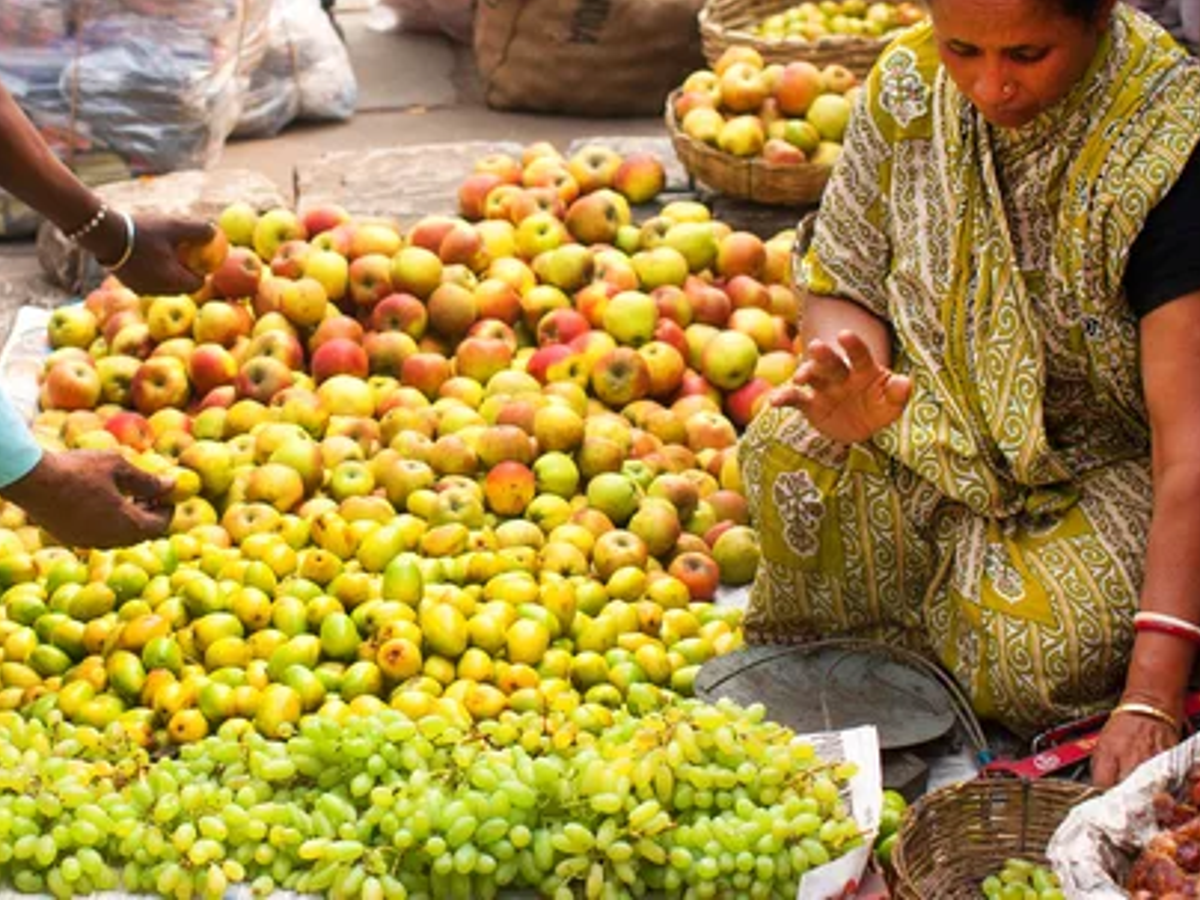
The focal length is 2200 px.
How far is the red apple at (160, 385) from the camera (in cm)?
409.8
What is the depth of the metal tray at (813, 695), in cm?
302.1
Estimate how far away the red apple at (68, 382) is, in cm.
414.5
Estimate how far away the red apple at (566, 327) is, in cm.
419.5
